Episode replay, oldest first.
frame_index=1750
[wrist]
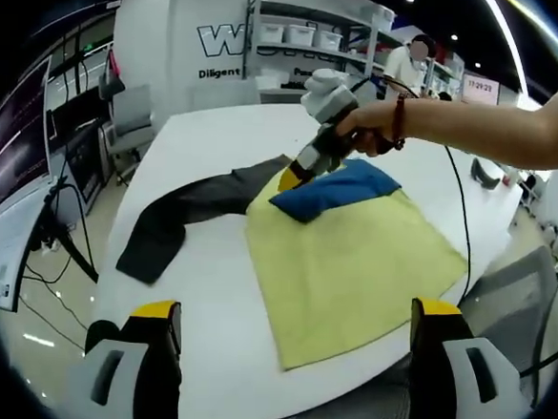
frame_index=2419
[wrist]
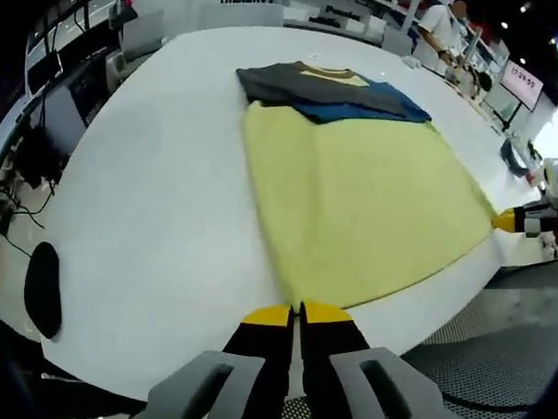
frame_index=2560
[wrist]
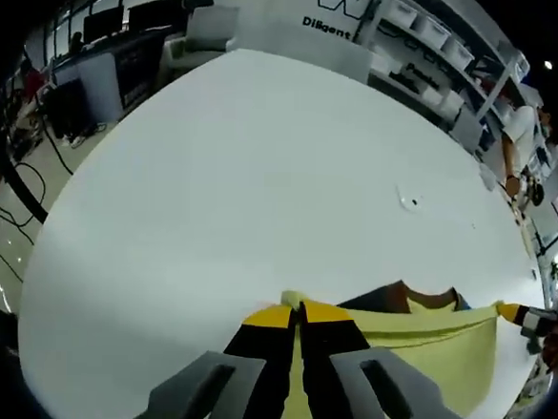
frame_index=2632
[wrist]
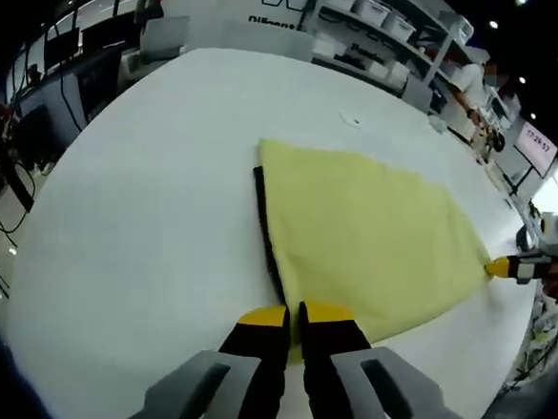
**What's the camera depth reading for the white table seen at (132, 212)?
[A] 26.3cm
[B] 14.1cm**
[B] 14.1cm

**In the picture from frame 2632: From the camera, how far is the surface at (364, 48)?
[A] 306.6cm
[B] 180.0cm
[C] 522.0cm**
[B] 180.0cm

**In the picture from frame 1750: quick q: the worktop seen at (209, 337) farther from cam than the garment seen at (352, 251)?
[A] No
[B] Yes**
[A] No

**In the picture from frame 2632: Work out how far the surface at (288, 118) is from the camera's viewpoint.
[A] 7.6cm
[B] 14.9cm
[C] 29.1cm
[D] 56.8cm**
[C] 29.1cm

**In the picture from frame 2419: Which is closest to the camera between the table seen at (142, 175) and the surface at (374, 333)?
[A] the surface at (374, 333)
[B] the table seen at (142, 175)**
[A] the surface at (374, 333)

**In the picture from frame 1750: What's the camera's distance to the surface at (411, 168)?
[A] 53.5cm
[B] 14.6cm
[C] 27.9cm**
[A] 53.5cm

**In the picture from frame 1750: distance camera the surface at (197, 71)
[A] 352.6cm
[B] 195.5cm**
[B] 195.5cm

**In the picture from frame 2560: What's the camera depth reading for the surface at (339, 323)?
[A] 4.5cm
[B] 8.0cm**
[B] 8.0cm

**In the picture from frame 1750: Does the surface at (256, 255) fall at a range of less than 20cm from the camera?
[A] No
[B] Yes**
[A] No

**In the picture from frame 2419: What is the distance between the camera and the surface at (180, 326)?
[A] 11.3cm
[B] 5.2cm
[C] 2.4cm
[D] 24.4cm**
[A] 11.3cm

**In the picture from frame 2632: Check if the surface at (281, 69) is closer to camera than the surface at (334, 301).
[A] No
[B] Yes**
[A] No

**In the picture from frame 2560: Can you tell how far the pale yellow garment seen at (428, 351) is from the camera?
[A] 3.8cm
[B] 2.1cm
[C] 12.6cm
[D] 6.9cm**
[C] 12.6cm

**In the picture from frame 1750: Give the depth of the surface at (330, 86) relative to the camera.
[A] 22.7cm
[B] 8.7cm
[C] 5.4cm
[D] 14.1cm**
[A] 22.7cm

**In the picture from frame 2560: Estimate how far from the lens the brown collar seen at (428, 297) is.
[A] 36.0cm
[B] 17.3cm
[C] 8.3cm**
[B] 17.3cm

